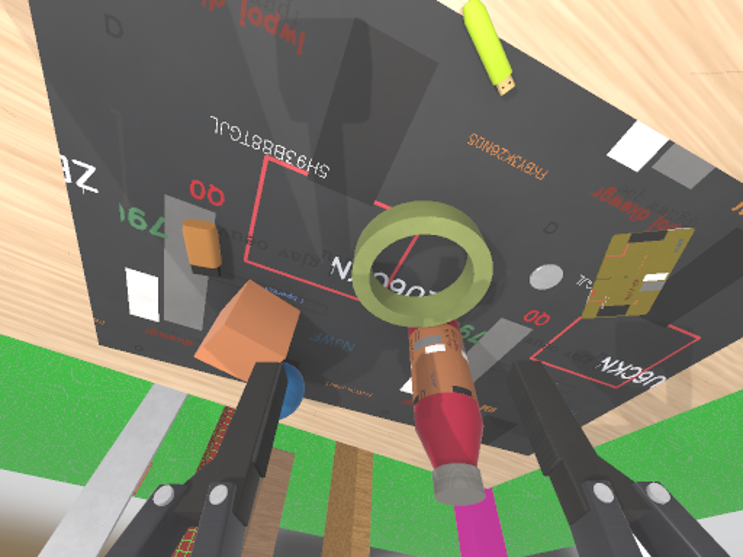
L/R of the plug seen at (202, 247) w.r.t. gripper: Left
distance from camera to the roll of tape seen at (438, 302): 255 millimetres
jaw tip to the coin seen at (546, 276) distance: 181 millimetres
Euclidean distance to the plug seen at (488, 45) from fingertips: 164 millimetres
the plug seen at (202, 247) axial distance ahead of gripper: 121 millimetres
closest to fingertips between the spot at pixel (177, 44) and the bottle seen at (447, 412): The bottle seen at (447, 412)
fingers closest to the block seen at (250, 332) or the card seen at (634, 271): The block
